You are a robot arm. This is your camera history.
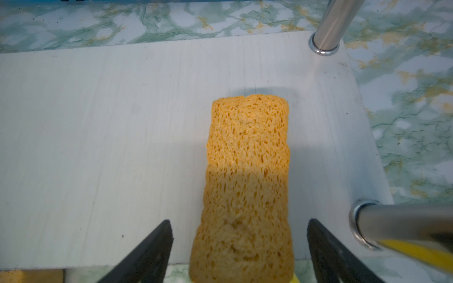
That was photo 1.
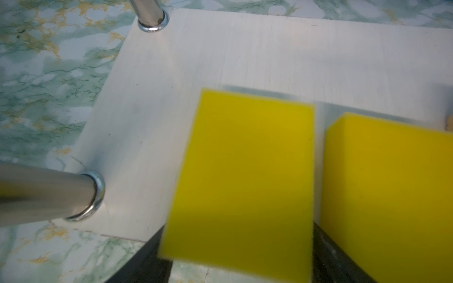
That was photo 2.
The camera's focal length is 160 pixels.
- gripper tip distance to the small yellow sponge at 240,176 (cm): 3.5
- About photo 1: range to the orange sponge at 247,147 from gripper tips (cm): 4.6
